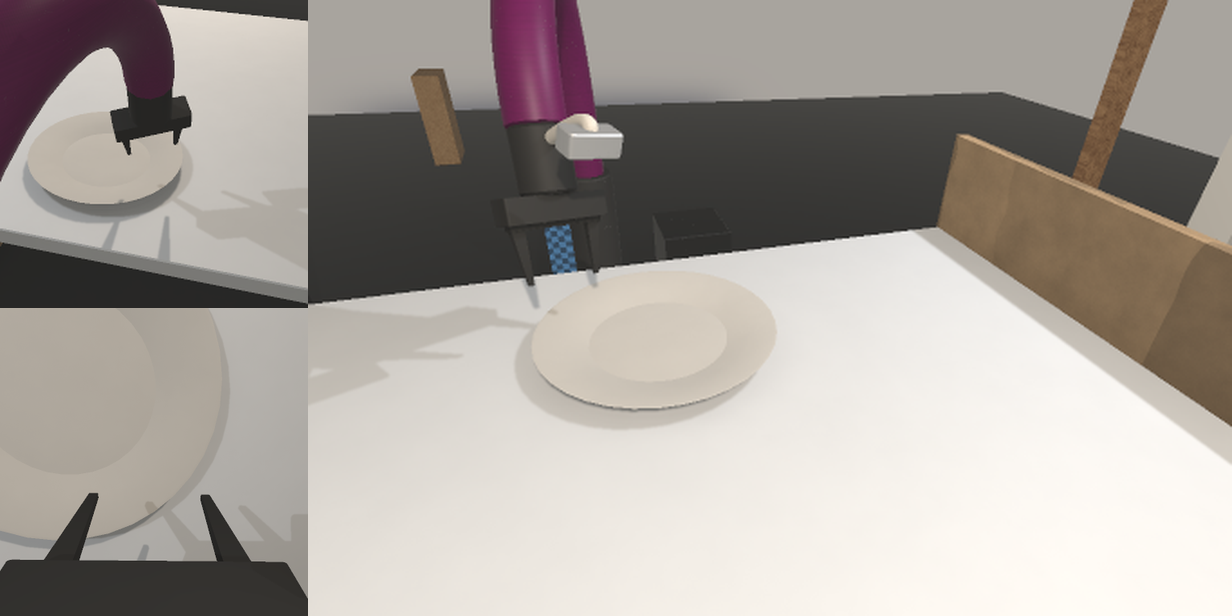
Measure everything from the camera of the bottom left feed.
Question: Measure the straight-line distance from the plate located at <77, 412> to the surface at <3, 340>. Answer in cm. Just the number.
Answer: 7.6

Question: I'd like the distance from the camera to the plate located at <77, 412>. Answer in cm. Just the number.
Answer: 19.3

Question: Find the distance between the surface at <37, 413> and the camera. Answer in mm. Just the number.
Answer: 188

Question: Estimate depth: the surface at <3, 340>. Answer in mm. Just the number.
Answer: 175

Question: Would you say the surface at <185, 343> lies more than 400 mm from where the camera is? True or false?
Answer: false

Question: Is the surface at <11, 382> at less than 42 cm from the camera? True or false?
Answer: true

